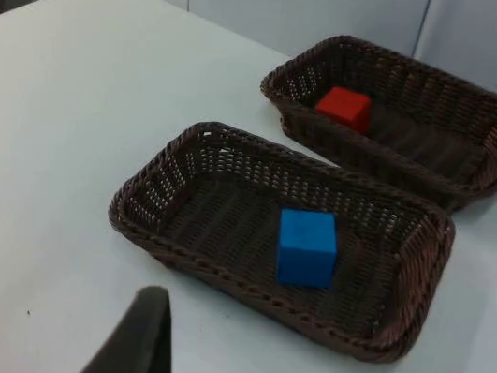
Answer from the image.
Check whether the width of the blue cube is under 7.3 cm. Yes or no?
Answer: yes
